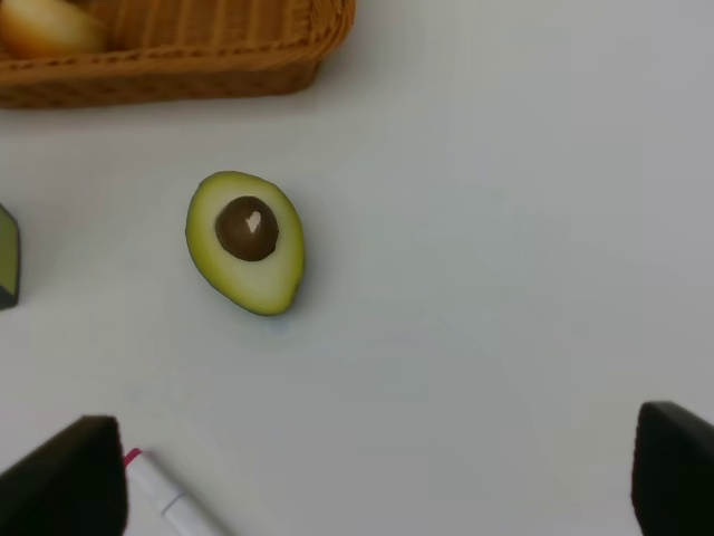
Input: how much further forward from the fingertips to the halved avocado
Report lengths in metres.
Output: 0.253 meters
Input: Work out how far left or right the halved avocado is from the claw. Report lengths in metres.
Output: 0.064 meters left
